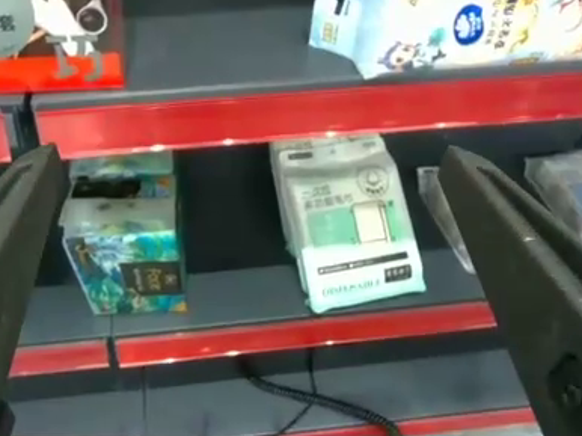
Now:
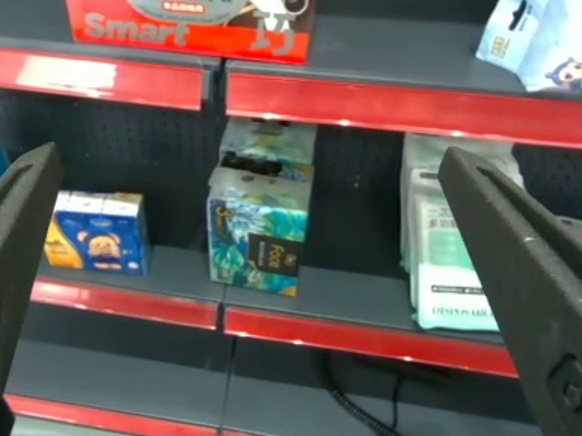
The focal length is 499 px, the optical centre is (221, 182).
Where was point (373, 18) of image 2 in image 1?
[198, 13]
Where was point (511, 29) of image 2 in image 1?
[337, 14]
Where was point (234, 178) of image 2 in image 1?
[88, 210]
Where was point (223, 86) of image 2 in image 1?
[34, 128]
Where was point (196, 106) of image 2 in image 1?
[6, 157]
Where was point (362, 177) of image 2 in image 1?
[236, 163]
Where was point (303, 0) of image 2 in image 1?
[101, 17]
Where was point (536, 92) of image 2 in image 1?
[373, 79]
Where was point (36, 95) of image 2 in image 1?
out of view
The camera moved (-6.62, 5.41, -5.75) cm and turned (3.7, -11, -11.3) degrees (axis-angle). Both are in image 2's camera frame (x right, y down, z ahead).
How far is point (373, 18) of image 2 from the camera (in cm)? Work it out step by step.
Match in image 1: (198, 13)
Lens distortion: small
With the camera's turn undone = (198, 13) rotated by (-3.7, 11, 11.3) degrees = (324, 54)
Shift in x = 324 - 373 = -49 px
Pixels from centre = 324 - 221 = 103 px
Depth = (focal length * move right - pixels from centre * move ahead) / shift = (499 * (-6.62) - 103 * (-5.75)) / (-49) = (-3303.38 - (-592.25)) / (-49) = -2711.13 / (-49) = 55.3 cm
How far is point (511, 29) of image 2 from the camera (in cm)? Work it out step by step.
Match in image 1: (337, 14)
Lens distortion: small
With the camera's turn undone = (337, 14) rotated by (-3.7, 11, 11.3) degrees = (470, 75)
Shift in y = 75 - 29 = 46 px
Pixels from centre = 75 - 182 = -107 px
Depth = (focal length * move down - pixels from centre * move ahead) / shift = (499 * 5.41 - (-107) * (-5.75)) / 46 = (2699.59 - 615.25) / 46 = 2084.34 / 46 = 45.3 cm
